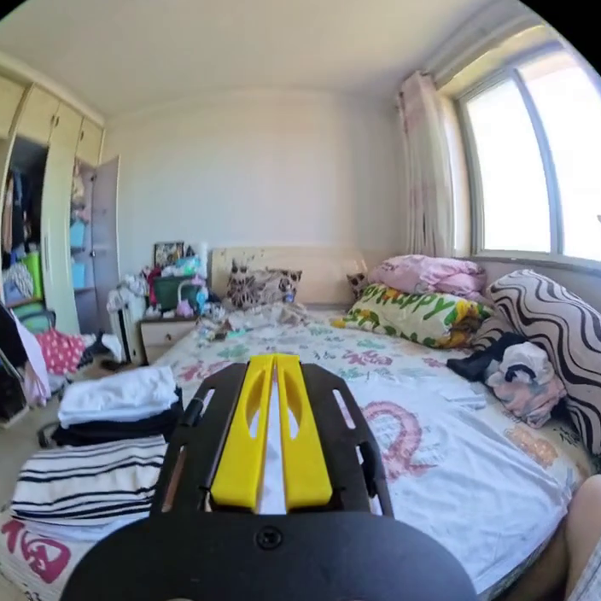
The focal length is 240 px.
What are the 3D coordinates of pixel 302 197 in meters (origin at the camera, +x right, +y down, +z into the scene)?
(0.038, -1.103, 2.496)

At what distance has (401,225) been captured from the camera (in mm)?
2539

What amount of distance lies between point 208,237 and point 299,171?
3.935ft

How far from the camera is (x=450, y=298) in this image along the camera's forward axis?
1310 mm

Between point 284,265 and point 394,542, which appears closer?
point 394,542

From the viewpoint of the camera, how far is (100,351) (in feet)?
2.927

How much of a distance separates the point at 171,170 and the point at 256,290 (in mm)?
1743

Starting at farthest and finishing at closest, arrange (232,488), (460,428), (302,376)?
1. (460,428)
2. (302,376)
3. (232,488)

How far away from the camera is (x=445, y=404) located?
2.114ft

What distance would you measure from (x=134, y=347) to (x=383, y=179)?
315.5 centimetres

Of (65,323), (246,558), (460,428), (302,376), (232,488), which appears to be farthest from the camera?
(65,323)

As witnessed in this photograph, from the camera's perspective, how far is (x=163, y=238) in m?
2.357

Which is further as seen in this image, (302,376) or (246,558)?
(302,376)

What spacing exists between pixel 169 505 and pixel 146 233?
2940 mm

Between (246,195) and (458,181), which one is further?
(246,195)

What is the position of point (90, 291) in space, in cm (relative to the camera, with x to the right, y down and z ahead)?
(-252.9, -24.5, 223.9)

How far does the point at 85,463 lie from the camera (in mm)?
259

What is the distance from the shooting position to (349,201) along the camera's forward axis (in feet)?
8.367

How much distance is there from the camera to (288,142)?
2.408 metres

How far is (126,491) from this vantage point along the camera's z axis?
0.771 feet

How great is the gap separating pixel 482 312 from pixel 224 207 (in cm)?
245.8

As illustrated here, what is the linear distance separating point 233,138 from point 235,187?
607 millimetres

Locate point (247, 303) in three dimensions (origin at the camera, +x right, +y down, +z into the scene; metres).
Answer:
(-0.454, 0.020, 2.063)
